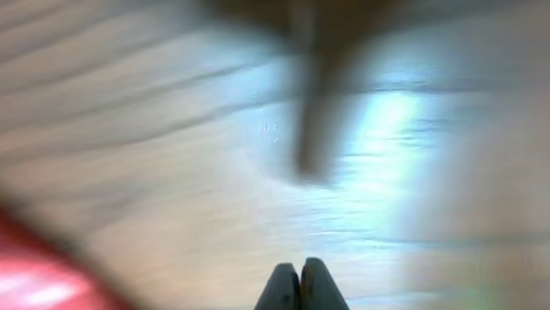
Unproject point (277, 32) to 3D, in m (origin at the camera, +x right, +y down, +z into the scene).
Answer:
(0.001, -0.022, 0.079)

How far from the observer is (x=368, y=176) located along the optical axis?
0.332 ft

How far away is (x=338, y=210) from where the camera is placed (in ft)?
0.364

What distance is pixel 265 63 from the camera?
0.276 feet

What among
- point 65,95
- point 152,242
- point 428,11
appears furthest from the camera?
point 152,242

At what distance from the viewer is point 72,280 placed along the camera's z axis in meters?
0.148

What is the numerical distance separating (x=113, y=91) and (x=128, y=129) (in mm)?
11

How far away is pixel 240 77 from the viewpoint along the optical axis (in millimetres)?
87

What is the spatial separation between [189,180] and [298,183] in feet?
0.087

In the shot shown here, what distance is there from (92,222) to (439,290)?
102 millimetres

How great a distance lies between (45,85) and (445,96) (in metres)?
0.082

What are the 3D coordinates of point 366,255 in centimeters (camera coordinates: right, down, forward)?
(2.6, 2.8, 12.3)

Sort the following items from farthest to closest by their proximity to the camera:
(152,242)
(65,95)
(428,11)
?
(152,242) > (65,95) > (428,11)

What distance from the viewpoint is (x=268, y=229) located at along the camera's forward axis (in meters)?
0.120

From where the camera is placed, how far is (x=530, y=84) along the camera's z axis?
0.079 meters

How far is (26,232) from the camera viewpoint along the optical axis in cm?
13.6

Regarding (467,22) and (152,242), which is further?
(152,242)

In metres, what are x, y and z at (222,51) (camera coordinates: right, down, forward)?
(-0.010, -0.020, 0.084)

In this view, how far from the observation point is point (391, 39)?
0.252 ft

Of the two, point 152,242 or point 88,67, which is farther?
point 152,242

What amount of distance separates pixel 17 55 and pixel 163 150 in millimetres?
35
